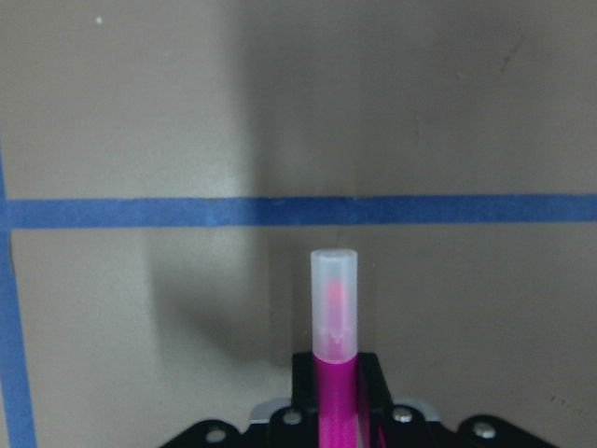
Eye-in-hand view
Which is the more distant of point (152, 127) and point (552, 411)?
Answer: Point (552, 411).
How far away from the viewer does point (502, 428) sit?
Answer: 10.4 cm.
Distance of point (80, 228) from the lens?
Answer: 14.9 cm.
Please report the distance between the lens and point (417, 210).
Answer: 15.3 cm.
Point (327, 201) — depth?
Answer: 15.2 cm.
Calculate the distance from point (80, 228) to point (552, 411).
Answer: 19.1 cm.
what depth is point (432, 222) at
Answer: 15.4 cm.
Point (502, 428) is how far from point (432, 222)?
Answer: 7.1 cm.
